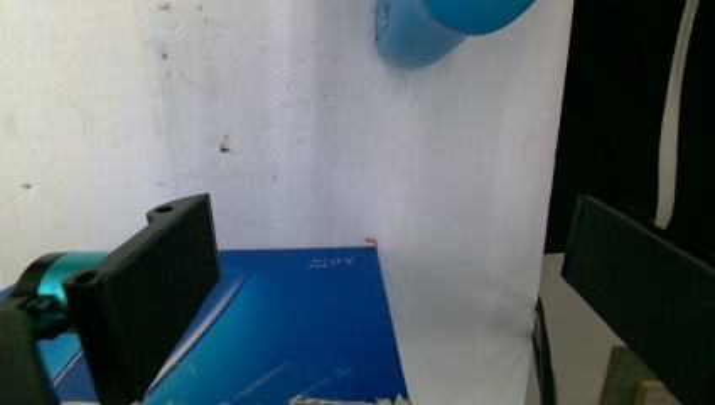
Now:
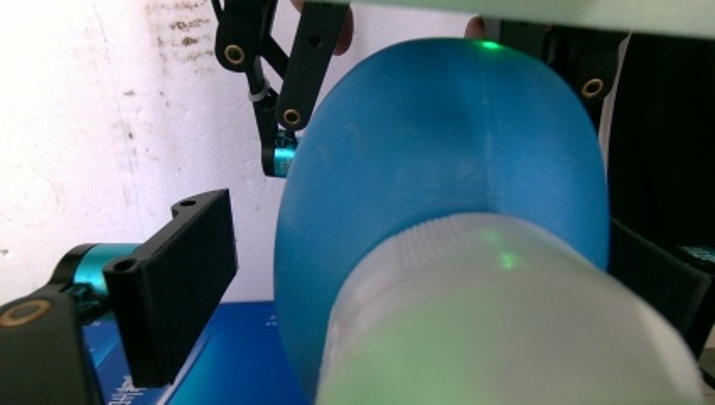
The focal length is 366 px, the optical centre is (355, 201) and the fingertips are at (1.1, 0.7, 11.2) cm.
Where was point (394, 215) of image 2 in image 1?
out of view
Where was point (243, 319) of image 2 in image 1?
[281, 263]
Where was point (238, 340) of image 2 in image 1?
[278, 280]
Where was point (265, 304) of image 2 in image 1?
[304, 251]
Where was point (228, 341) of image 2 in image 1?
[267, 281]
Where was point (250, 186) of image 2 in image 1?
[292, 115]
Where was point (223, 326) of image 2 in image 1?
[259, 269]
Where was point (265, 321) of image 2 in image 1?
[307, 264]
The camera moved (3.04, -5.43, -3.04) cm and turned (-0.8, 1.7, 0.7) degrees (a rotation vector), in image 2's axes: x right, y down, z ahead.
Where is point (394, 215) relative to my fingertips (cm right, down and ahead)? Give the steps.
Same point in image 1: out of view, so can't triangulate
Estimated depth ≈ 6.5 cm
Right of the camera = (x − centre x) × depth ÷ focal length = (394 − 355) × 6.5 ÷ 366 = 0.7 cm
Down from the camera = (y − centre y) × depth ÷ focal length = (215 − 201) × 6.5 ÷ 366 = 0.2 cm
From the fingertips = (right, down, depth) − fingertips = (0.7, 0.2, 6.5) − (1.1, 0.7, 11.2) = (-0.4, -0.5, -4.7) cm
Is that point where the fingertips would close? no
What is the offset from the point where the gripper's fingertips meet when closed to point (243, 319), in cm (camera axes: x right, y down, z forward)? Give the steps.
Same point in image 1: (281, 263)
Lens distortion: small
Without the rotation = (281, 263) rotated by (0.8, -1.7, -0.7) degrees = (271, 259)
Parallax in y = 259 − 319 = -60 px
Pixels from centre = 259 − 201 = 58 px
Depth = (focal length × move down − pixels from centre × move ahead) ÷ parallax = (366 × (-5.43) − 58 × (-3.04)) ÷ (-60) = (-1987.38 − (-176.32)) ÷ (-60) = -1811.06 ÷ (-60) = 30.2 cm
Right of the camera = (x − centre x) × depth ÷ focal length = (243 − 355) × 30.2 ÷ 366 = -9.2 cm
Down from the camera = (y − centre y) × depth ÷ focal length = (319 − 201) × 30.2 ÷ 366 = 9.7 cm
From the fingertips = (right, down, depth) − fingertips = (-9.2, 9.7, 30.2) − (1.1, 0.7, 11.2) = (-10.3, 9.0, 19.0) cm
Is that point where the fingertips would close? no
